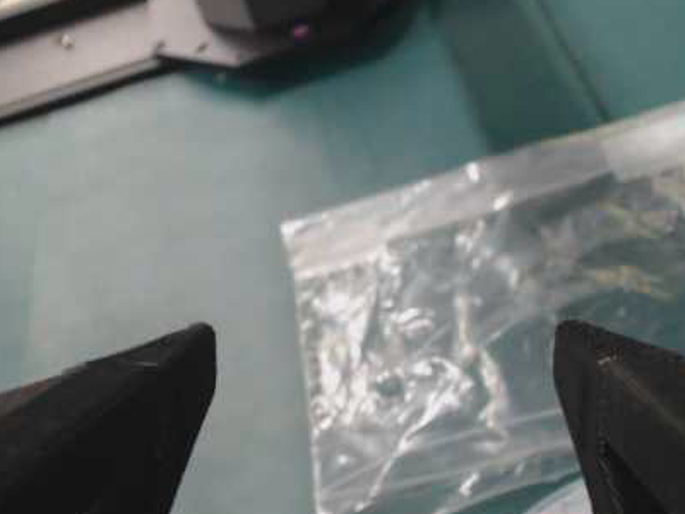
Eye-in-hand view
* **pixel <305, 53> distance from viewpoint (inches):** 28
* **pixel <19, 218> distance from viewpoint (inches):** 26
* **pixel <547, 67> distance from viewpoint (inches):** 25
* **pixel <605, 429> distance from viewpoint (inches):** 5
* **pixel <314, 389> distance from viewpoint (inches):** 19
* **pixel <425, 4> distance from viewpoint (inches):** 28
